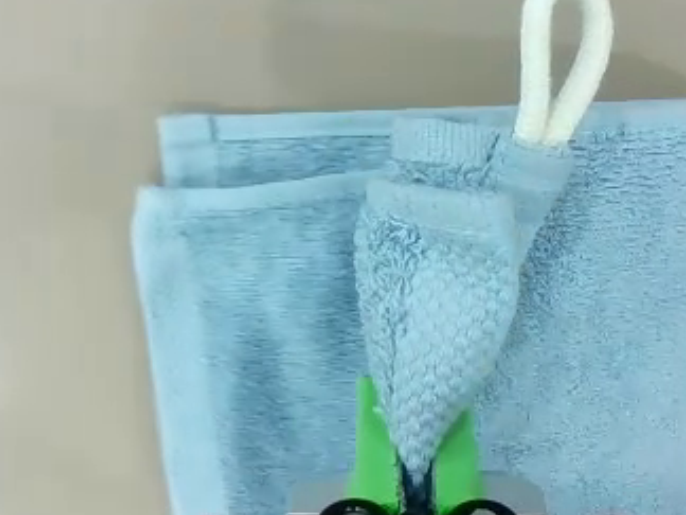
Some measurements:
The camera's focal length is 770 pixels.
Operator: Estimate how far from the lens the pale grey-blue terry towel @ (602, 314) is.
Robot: Estimated at 0.215 metres.
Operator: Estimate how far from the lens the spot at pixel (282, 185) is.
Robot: Estimated at 0.228 metres.
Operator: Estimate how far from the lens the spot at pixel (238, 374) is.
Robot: Estimated at 0.243 metres.
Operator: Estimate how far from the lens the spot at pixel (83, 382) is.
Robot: Estimated at 0.266 metres.
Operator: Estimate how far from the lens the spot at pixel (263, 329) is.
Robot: Estimated at 0.239 metres.
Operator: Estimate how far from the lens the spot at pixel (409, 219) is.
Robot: Estimated at 0.136 metres.
